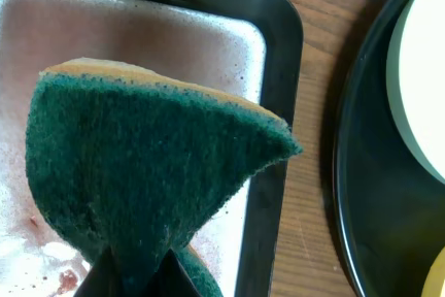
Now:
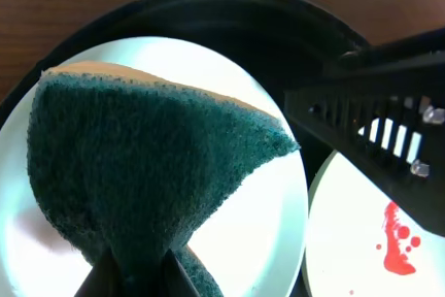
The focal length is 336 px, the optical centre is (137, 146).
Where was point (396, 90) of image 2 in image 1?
out of view
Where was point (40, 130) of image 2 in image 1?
on the gripper
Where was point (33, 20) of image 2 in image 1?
out of view
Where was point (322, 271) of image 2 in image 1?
out of view
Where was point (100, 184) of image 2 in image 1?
on the gripper
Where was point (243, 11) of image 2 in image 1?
out of view
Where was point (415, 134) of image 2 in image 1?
out of view
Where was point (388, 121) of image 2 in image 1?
out of view
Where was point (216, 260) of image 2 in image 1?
out of view
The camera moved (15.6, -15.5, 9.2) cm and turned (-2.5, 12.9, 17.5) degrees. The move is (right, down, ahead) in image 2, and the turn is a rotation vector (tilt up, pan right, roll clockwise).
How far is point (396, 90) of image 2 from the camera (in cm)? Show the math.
In image 1: out of view, so can't triangulate
Estimated depth ≈ 11.4 cm
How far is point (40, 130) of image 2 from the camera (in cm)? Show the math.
In image 1: it moves with the camera, so can't triangulate
Estimated depth ≈ 8.4 cm
